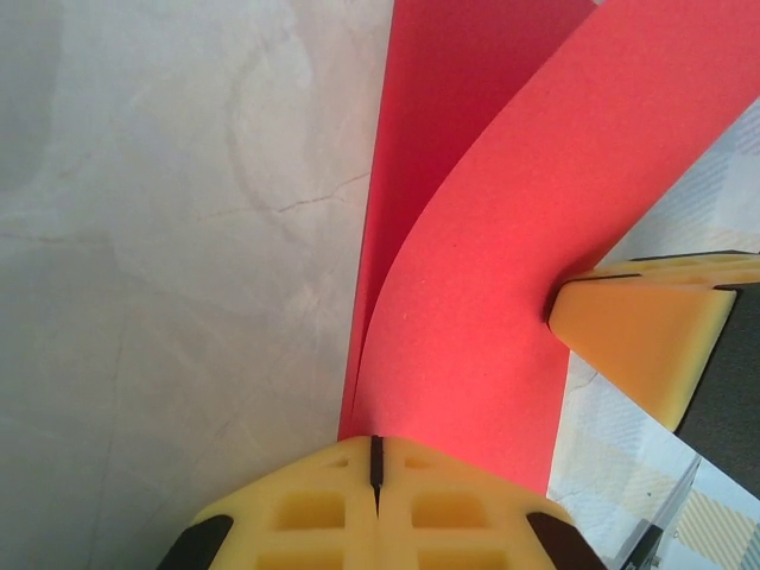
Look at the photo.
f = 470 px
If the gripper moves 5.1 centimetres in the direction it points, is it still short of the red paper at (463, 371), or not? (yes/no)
No.

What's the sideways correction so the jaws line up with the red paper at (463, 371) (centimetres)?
Maybe 2 centimetres right.

